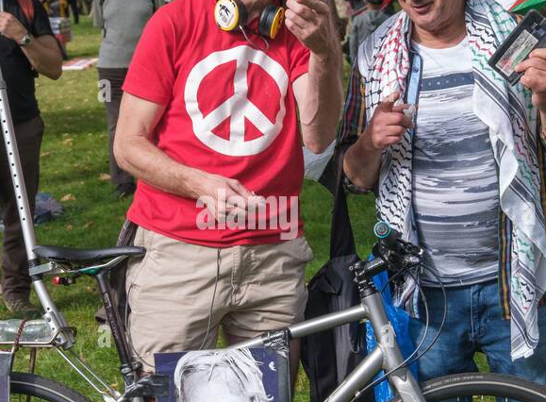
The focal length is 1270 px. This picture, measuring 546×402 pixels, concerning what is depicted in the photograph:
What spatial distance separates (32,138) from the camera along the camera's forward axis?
777 cm

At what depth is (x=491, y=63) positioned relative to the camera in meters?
3.54

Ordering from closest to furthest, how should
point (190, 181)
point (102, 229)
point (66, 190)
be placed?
1. point (190, 181)
2. point (102, 229)
3. point (66, 190)

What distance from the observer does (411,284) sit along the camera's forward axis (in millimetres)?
3853

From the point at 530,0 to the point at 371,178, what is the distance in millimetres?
732

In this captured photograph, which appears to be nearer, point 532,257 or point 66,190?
point 532,257

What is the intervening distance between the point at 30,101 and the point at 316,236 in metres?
2.63

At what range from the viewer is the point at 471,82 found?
373cm

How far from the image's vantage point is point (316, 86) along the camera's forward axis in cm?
365

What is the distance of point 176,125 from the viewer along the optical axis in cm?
376

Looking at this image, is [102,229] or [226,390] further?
[102,229]

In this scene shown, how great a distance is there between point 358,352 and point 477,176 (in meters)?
0.64

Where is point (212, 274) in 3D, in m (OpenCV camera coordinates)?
(-0.18, 0.22, 3.78)

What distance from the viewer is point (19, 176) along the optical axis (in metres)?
4.47

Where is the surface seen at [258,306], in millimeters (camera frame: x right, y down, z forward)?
(-43, 323, 3892)

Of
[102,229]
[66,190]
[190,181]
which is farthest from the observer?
[66,190]

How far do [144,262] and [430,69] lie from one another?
1040mm

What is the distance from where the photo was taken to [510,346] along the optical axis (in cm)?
386

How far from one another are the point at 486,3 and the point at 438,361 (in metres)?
1.10

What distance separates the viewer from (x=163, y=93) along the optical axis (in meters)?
3.71

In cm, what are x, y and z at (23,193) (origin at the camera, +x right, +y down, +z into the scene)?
(-90, -3, 458)

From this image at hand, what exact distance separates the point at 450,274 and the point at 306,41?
0.90m

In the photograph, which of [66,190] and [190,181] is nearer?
[190,181]
